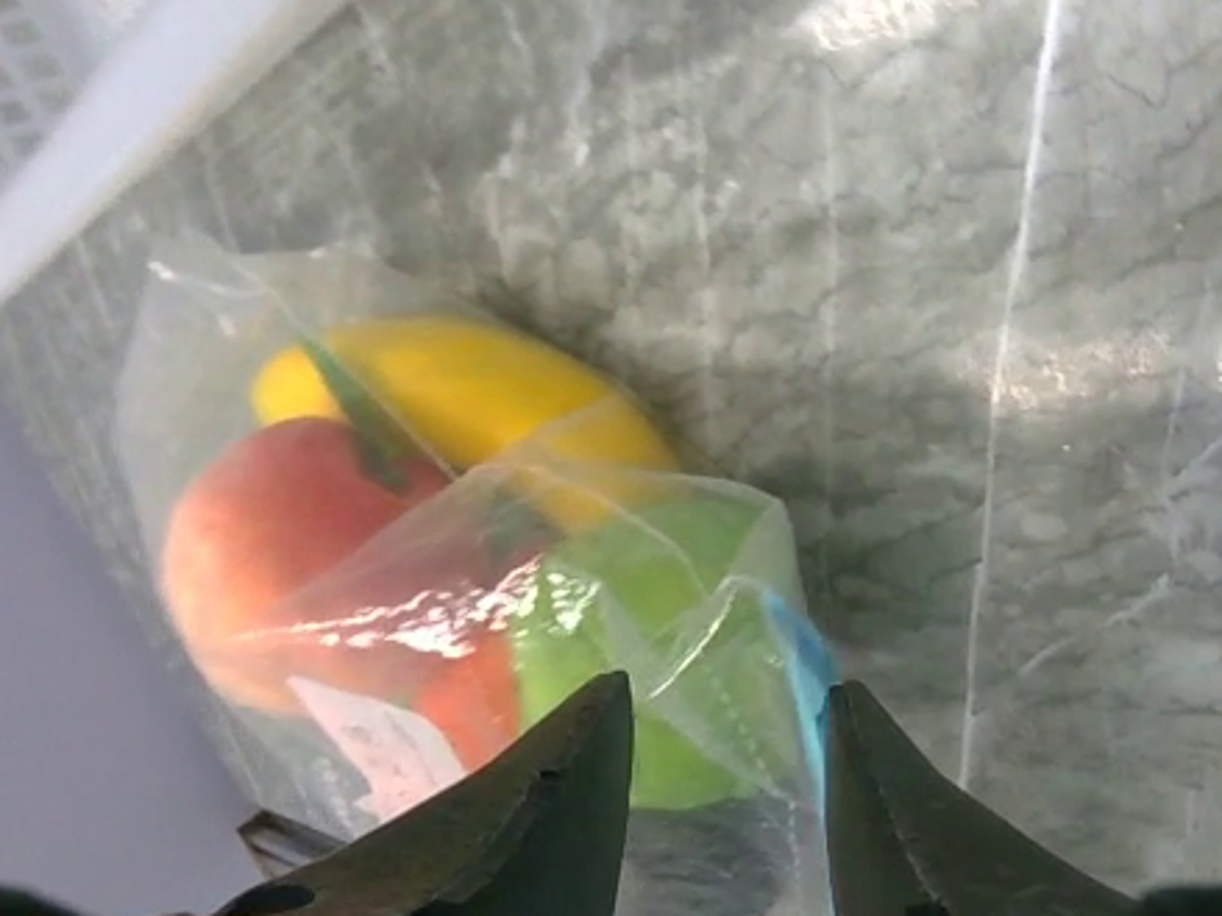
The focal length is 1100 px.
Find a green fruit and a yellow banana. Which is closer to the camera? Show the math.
Green fruit: at (649, 594), depth ≈ 20.7 cm
Yellow banana: at (477, 391), depth ≈ 25.3 cm
Depths: 20.7 < 25.3
Closer to the camera: green fruit
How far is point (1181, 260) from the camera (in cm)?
17.8
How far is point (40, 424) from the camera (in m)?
0.620
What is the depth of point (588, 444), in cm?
24.6
